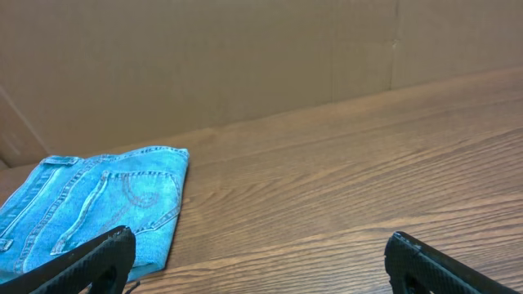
Q: Quick one, camera's view: which side of the pocket @ [133, 200] is farther from the gripper, right or left?
A: left
Q: Looking at a transparency of this image from its reverse side, is the pocket @ [133, 200] to the left or right?
A: right
Q: After turning this image 90 degrees to the left, is the light-blue cloth @ [82, 196] in the bottom or top half?
A: bottom
